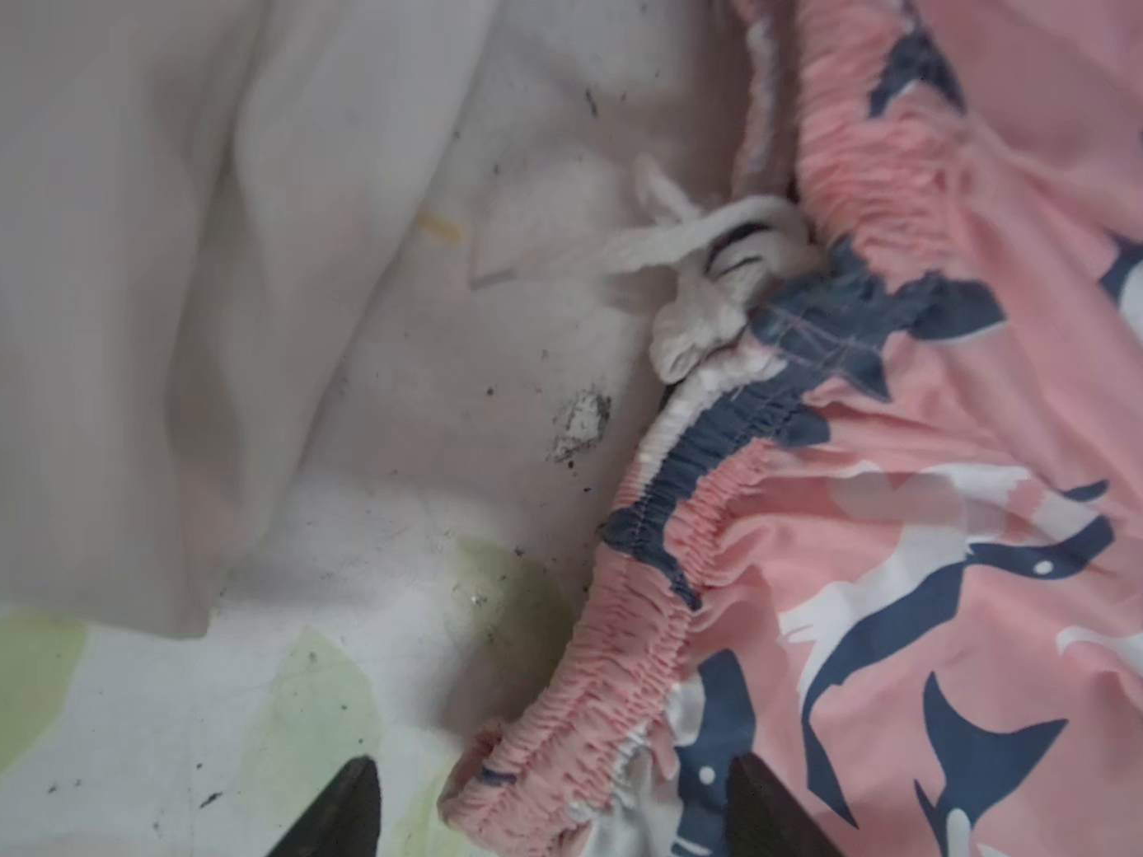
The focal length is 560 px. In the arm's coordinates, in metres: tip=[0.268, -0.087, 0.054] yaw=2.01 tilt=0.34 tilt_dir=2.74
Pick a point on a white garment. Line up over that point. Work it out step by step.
White garment: at (100, 197)
Where the gripper would land: (526, 718)
Gap right in the image ≈ -0.057 m
Gap up in the image ≈ 0.088 m
Image right, in the arm's axes = (cos(yaw), sin(yaw)) = (cos(2.01), sin(2.01)) = (-0.425, 0.905)
Image up, in the arm's axes = (-sin(yaw), cos(yaw)) = (-0.905, -0.425)
Move = gap right × image right + gap up × image up = -0.057 × (-0.425, 0.905) + 0.088 × (-0.905, -0.425) = (-0.055, -0.089) m
Target = tip + move = (0.268, -0.087) + (-0.055, -0.089) = (0.213, -0.176) m
Length of the move = √((-0.055)² + (-0.089)²) = 0.105 m
Already lined up (within 0.02 m)? 0.105 ≥ 0.02, so no
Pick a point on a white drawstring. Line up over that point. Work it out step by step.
White drawstring: at (721, 286)
Where the gripper would land: (526, 718)
Gap right in the image ≈ 0.036 m
Gap up in the image ≈ 0.079 m
Image right, in the arm's axes = (cos(yaw), sin(yaw)) = (cos(2.01), sin(2.01)) = (-0.425, 0.905)
Image up, in the arm's axes = (-sin(yaw), cos(yaw)) = (-0.905, -0.425)
Move = gap right × image right + gap up × image up = 0.036 × (-0.425, 0.905) + 0.079 × (-0.905, -0.425) = (-0.087, -0.001) m
Target = tip + move = (0.268, -0.087) + (-0.087, -0.001) = (0.181, -0.088) m
Length of the move = √((-0.087)² + (-0.001)²) = 0.087 m
Already lined up (within 0.02 m)? 0.087 ≥ 0.02, so no
